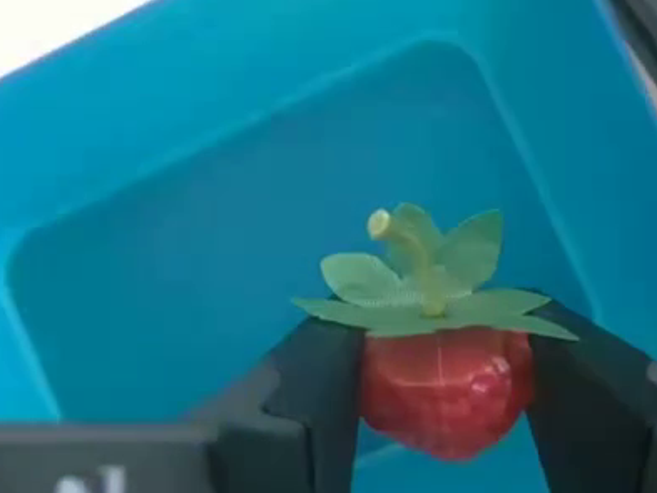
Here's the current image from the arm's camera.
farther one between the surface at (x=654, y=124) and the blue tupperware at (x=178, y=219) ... The blue tupperware at (x=178, y=219).
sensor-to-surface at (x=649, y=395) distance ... 6.1 centimeters.
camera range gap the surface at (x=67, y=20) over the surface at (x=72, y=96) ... 5.5 centimeters.
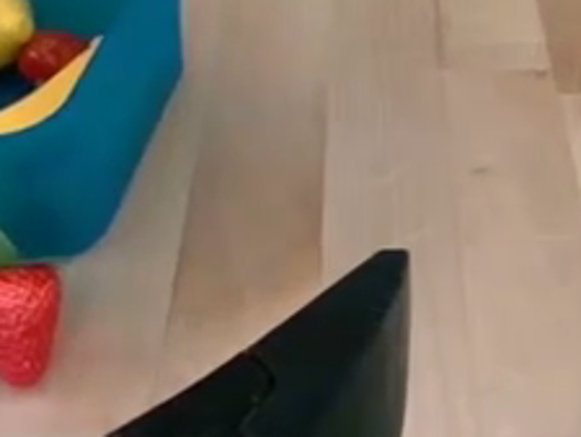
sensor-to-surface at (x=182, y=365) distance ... 26.5 centimeters.
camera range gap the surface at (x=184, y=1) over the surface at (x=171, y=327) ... 10.4 centimeters.
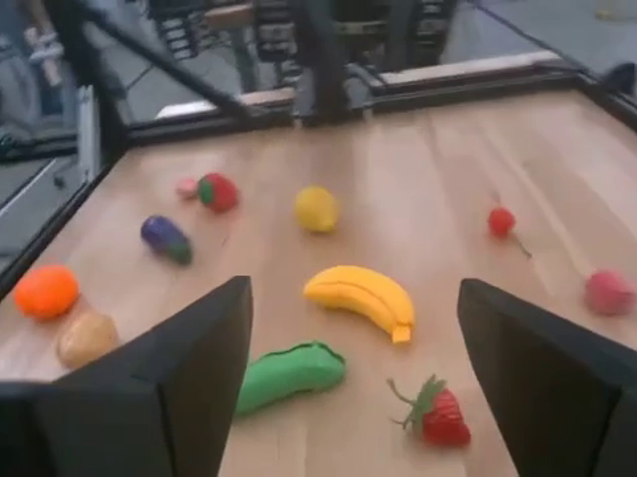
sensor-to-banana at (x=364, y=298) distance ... 33.3 centimeters.
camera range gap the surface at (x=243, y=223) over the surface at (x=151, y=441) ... 43.2 centimeters.
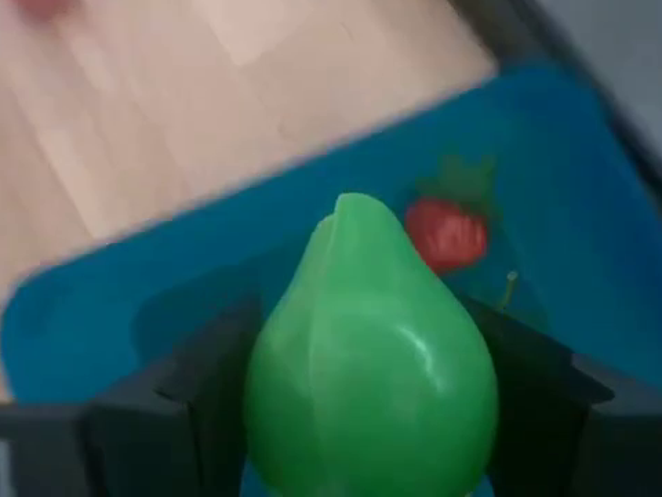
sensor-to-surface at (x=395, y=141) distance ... 14.7 centimeters.
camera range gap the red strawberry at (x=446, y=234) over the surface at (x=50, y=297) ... 3.7 centimeters.
